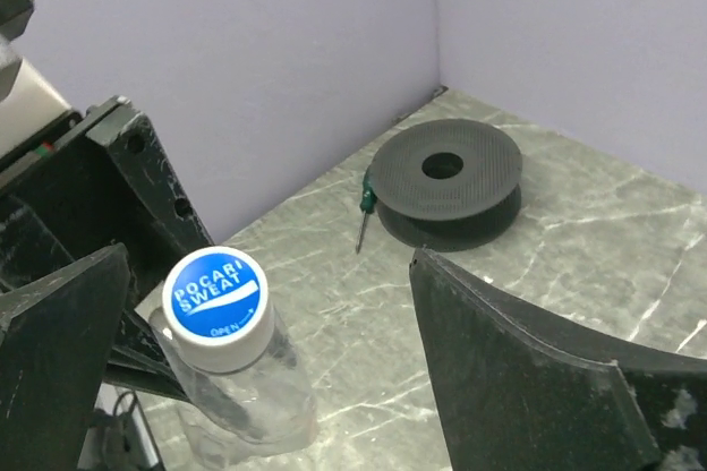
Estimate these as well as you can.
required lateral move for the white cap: Left
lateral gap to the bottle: 0.6 centimeters left
